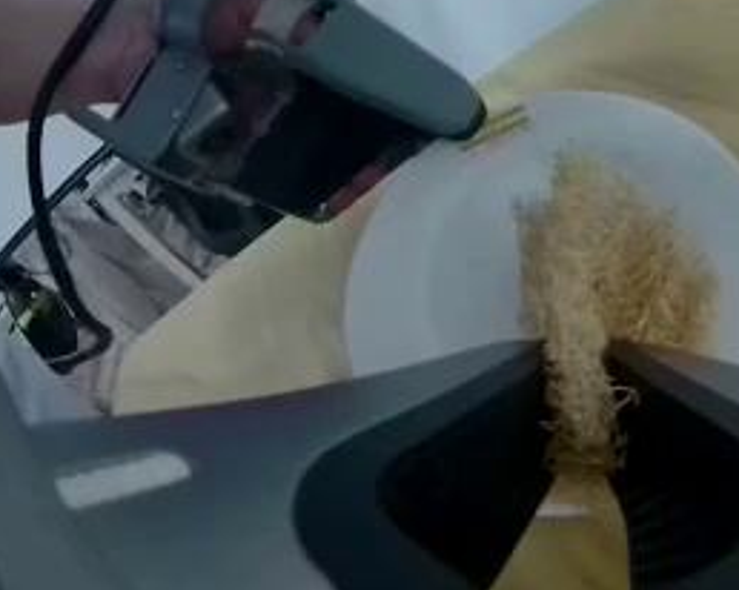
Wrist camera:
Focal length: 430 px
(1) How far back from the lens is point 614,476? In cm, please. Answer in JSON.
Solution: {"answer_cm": 10.6}
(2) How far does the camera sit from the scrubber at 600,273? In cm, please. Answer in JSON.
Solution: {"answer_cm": 10.7}
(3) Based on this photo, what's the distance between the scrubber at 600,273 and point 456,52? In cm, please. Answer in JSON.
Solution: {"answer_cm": 106.4}
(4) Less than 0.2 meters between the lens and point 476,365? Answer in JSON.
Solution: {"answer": true}
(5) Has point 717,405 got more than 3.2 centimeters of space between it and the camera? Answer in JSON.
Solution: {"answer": true}
